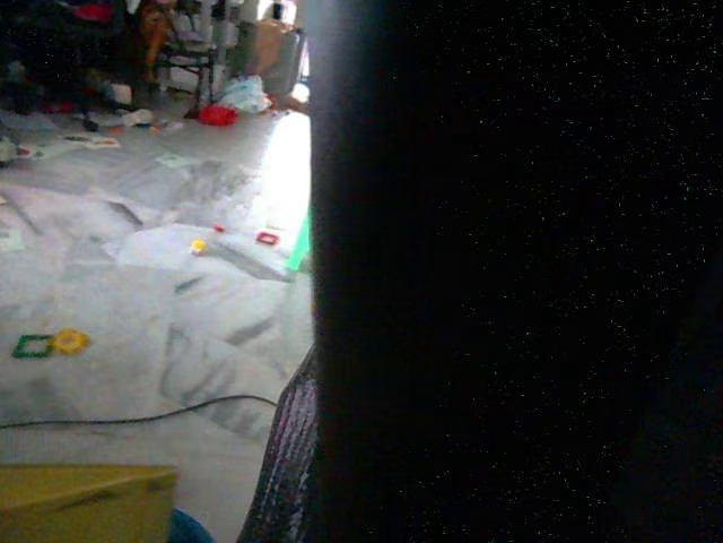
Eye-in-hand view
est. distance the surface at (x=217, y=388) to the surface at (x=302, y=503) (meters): 1.112
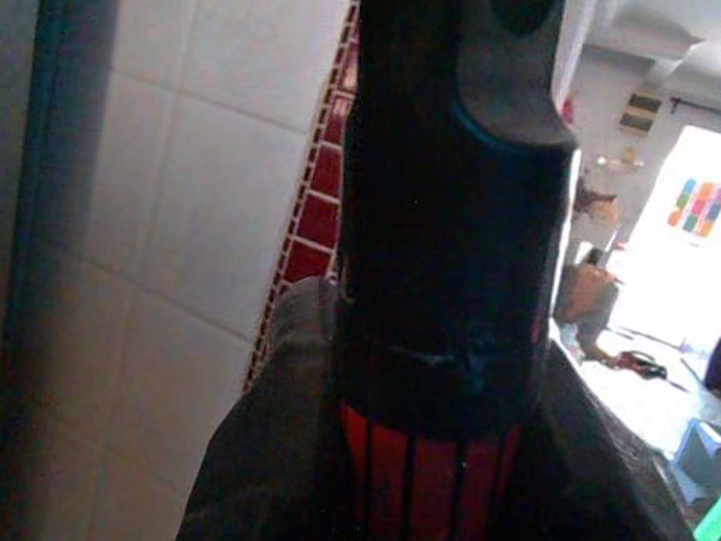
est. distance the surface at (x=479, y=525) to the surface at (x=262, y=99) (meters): 0.545
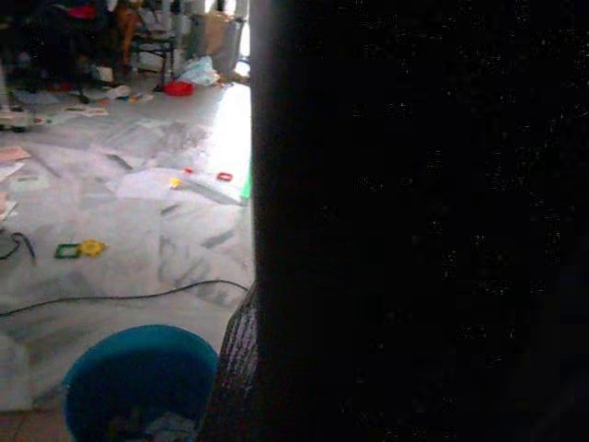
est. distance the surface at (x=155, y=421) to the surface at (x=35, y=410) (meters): 0.267
